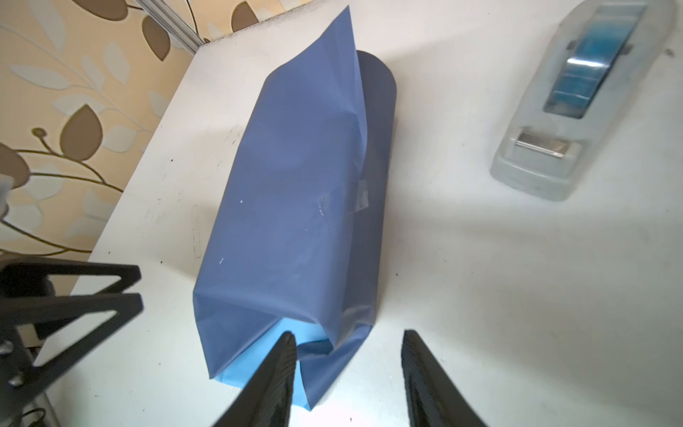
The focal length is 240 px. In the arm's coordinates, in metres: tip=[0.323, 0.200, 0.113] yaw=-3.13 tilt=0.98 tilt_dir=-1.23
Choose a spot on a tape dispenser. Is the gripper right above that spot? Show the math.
Tape dispenser: pixel (583, 104)
Where the gripper would land: (408, 335)
Offset right in the image ≈ 0.130 m
Offset up in the image ≈ 0.119 m
Image right, in the arm's axes = (cos(yaw), sin(yaw)) = (cos(-3.13), sin(-3.13)) = (-1.000, -0.012)
Image up, in the arm's axes = (-sin(yaw), cos(yaw)) = (0.012, -1.000)
Move = offset right × image right + offset up × image up = 0.130 × (-1.000, -0.012) + 0.119 × (0.012, -1.000) = (-0.129, -0.121) m
Target = tip + move = (0.323, 0.200) + (-0.129, -0.121) = (0.194, 0.079) m
Distance to move = √((-0.129)² + (-0.121)²) = 0.177 m
Lined up (within 0.02 m)? 0.177 ≥ 0.02, so no
